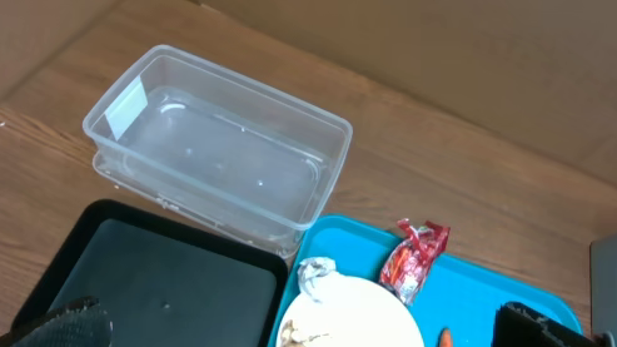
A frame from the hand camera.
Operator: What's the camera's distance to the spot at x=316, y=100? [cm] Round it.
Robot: 73 cm
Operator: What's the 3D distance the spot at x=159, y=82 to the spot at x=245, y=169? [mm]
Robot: 189 mm
